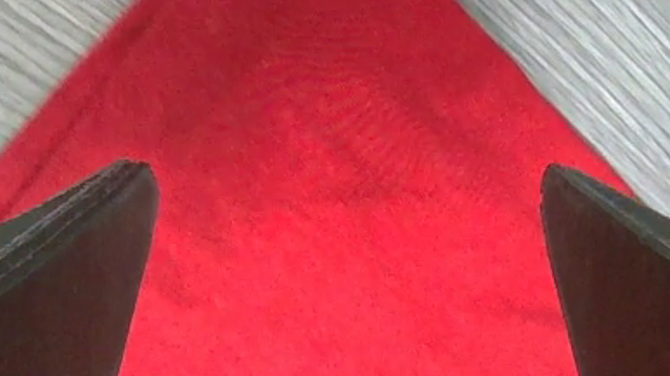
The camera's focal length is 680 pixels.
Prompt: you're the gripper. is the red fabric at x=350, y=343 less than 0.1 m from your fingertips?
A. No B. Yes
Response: B.

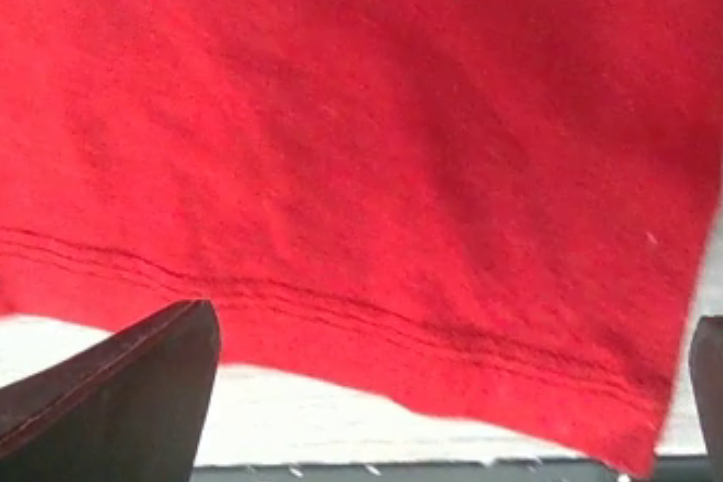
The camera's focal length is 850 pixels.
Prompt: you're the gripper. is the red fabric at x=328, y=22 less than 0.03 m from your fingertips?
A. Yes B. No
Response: B.

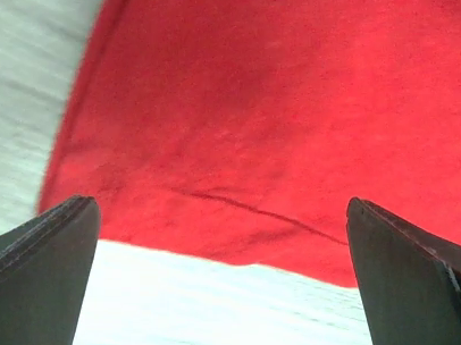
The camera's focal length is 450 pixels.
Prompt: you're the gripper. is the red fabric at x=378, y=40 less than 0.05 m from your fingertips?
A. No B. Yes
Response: A.

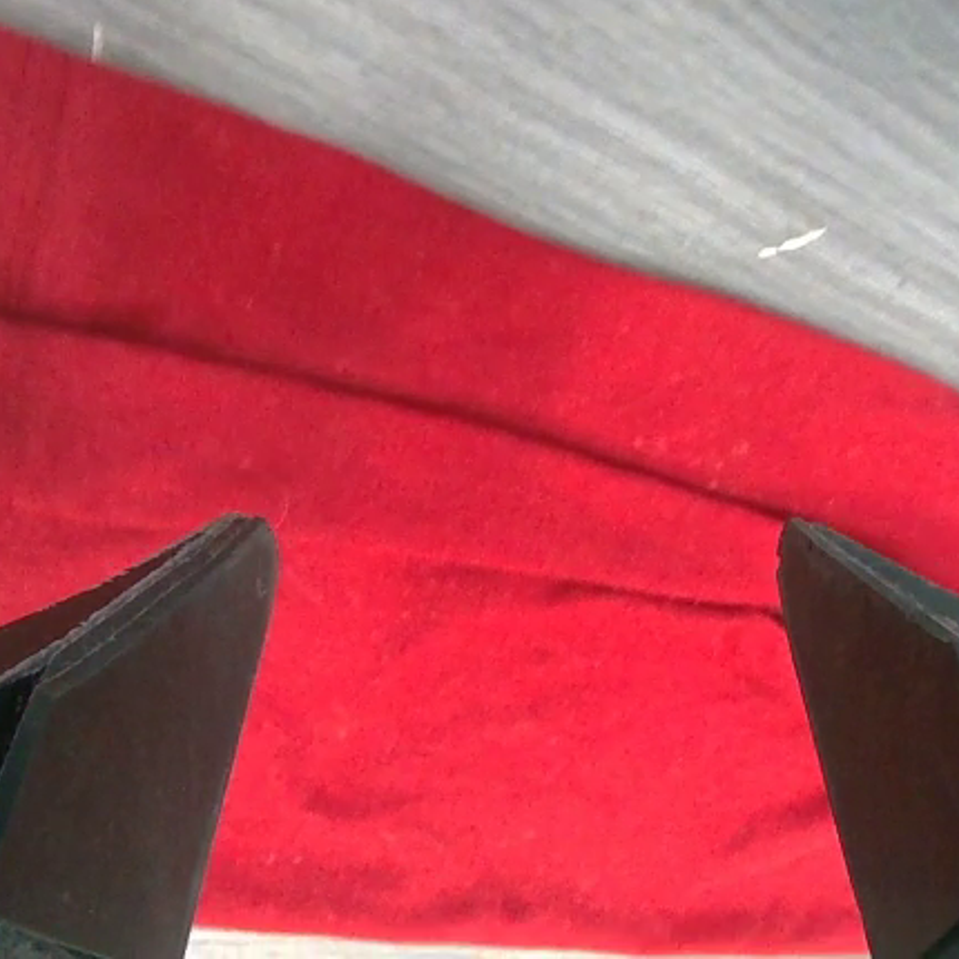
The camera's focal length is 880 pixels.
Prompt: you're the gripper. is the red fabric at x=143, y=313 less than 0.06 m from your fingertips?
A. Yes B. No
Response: B.

